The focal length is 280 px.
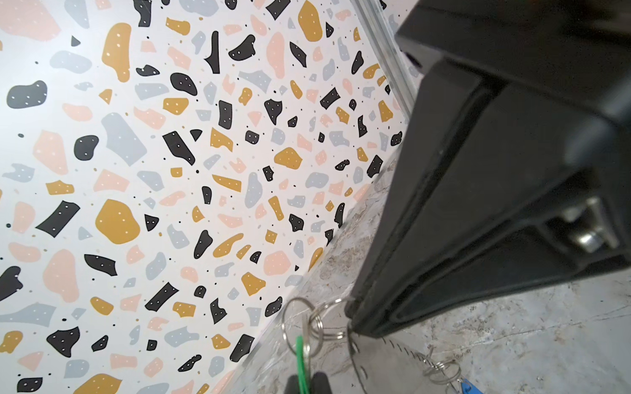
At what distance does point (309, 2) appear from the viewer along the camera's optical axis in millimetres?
609

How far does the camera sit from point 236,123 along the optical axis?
537mm

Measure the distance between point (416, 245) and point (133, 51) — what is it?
0.525m

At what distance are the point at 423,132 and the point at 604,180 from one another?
1.48 inches

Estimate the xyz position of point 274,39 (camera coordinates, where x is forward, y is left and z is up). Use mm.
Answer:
(573, 79, 276)

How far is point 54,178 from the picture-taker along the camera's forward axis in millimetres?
390

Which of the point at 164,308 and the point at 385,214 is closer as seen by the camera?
the point at 385,214

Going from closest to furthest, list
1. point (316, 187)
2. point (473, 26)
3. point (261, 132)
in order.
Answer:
1. point (473, 26)
2. point (261, 132)
3. point (316, 187)

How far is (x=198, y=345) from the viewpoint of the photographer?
50.6 cm

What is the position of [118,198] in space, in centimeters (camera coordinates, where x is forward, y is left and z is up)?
(43.4, 31.1, -0.4)

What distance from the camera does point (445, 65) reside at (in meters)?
0.079

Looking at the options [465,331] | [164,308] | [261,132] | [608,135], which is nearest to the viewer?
[608,135]

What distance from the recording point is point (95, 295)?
1.359ft

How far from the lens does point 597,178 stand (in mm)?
52

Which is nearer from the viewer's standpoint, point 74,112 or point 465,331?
point 465,331

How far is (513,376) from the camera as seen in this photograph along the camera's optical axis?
0.287 m

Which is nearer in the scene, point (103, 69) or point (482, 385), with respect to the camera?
point (482, 385)

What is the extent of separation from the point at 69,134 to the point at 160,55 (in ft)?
0.575

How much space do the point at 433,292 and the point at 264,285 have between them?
528 millimetres

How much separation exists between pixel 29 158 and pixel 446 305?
525 millimetres

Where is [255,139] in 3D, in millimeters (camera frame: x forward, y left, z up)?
(558, 118, 100)

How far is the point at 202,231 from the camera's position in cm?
50.6

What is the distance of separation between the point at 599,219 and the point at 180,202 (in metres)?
0.516
